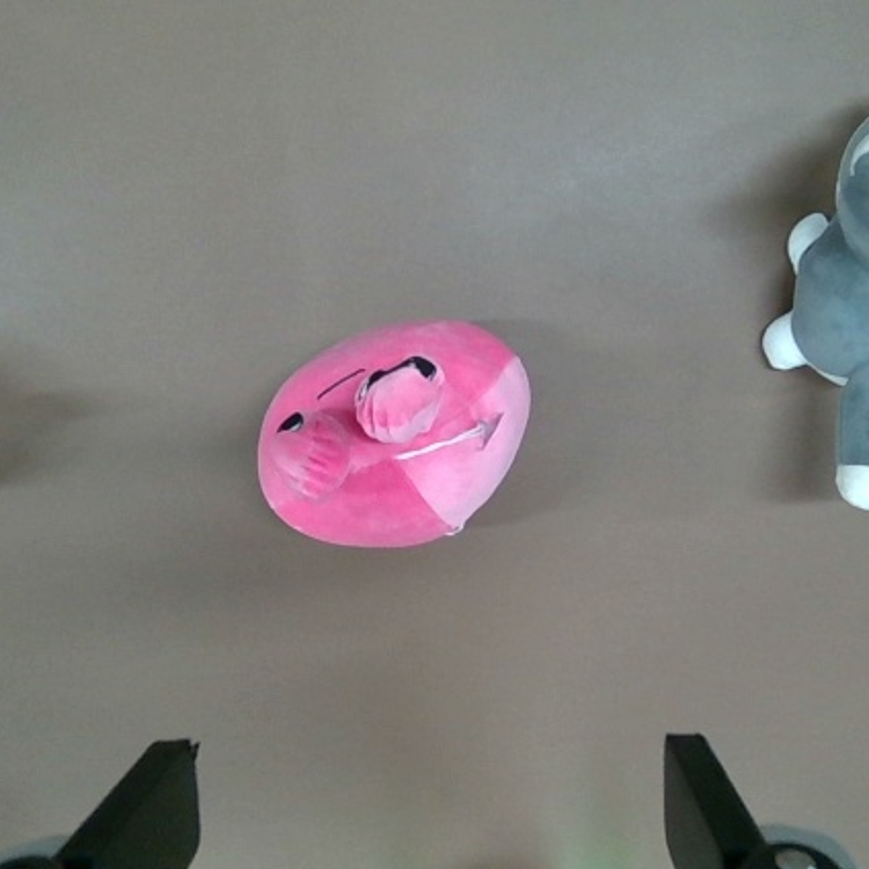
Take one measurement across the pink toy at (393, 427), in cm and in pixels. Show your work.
True size ≈ 14.1 cm
Endpoints: (393, 326), (393, 546)
Size in the image = 546 − 326 = 220 px
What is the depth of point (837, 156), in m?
0.56
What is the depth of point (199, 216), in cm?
57.5
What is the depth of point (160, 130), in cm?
56.1
